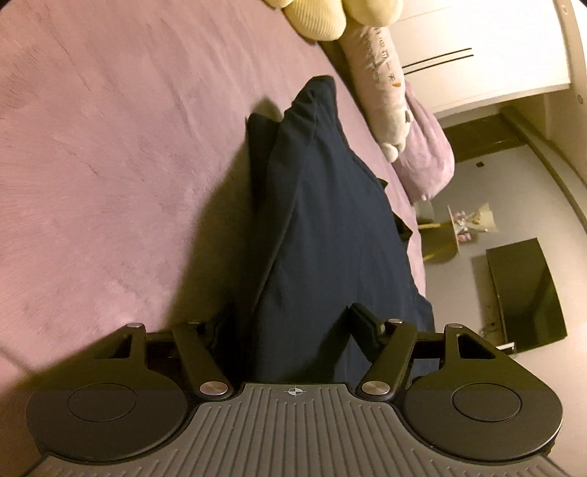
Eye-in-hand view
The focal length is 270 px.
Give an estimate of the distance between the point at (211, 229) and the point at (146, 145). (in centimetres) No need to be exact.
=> roughly 6 centimetres
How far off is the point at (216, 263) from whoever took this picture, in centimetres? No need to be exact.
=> roughly 15 centimetres
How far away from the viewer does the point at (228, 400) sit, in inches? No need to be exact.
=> roughly 2 inches
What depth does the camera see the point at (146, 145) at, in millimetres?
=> roughly 125 millimetres
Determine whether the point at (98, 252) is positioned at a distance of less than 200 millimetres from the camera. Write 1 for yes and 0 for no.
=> 1
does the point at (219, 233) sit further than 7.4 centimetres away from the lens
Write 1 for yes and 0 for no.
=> 1
